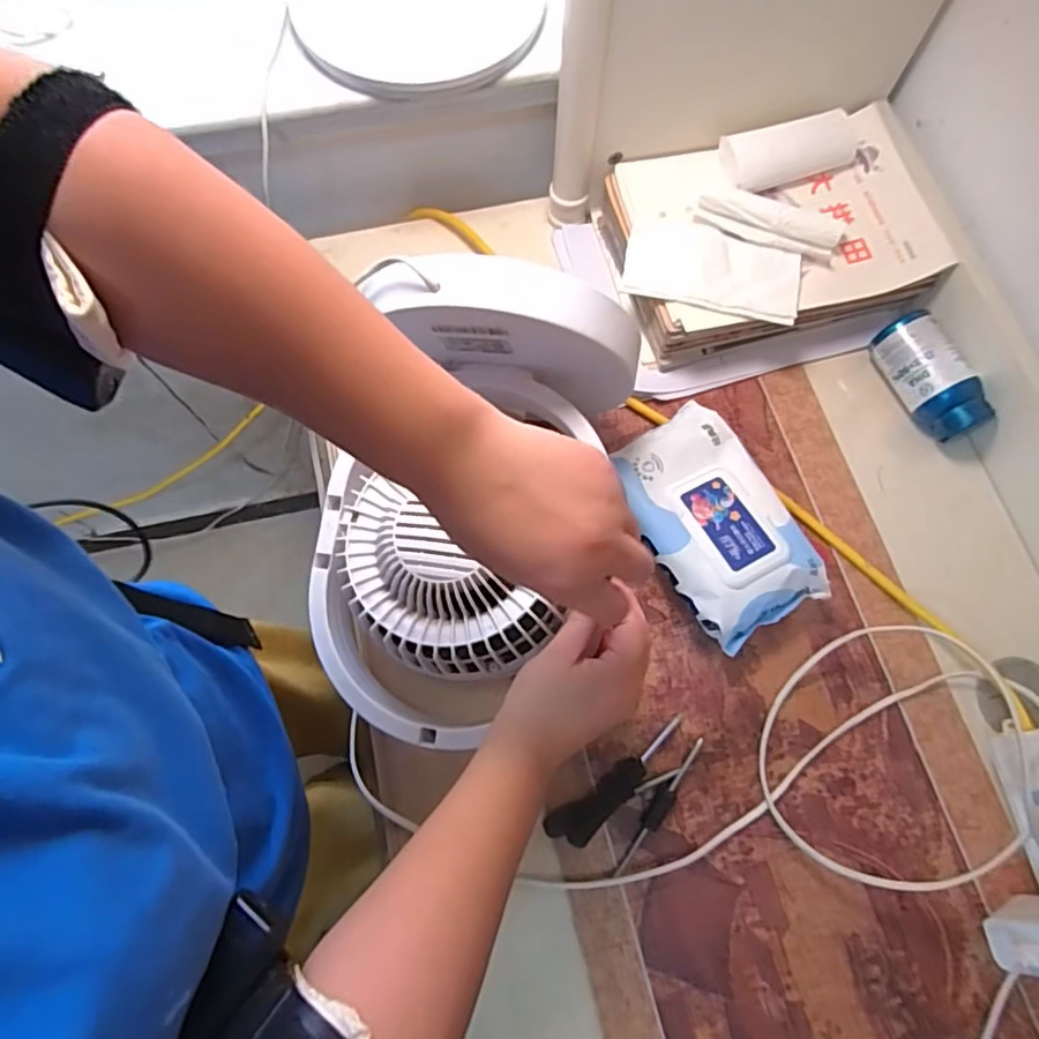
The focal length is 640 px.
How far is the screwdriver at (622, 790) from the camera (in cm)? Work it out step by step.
Edge pixels: (566, 842), (697, 741)
Physical size parallel to the image plane ≈ 12.7 cm
Size in the image = √((697 - 566)² + (842 - 741)²) = 165 px
Depth = focal length × physical size / size in the image = 640 × 12.7 / 165 = 49.3 cm
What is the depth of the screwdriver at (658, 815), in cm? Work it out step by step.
Edge pixels: (701, 737), (614, 876)
Physical size parallel to the image plane ≈ 12.5 cm
Size in the image = √((701 - 614)² + (876 - 737)²) = 164 px
Depth = focal length × physical size / size in the image = 640 × 12.5 / 164 = 48.8 cm
